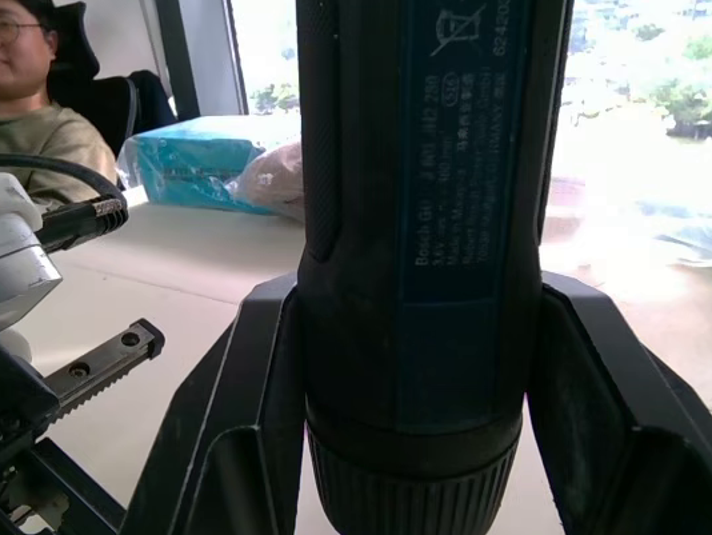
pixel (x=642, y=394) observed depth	6.1 centimeters
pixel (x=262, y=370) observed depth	6.5 centimeters
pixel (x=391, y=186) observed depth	6.3 centimeters
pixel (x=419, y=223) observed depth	6.5 centimeters
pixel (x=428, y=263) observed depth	6.7 centimeters
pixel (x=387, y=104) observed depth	6.1 centimeters
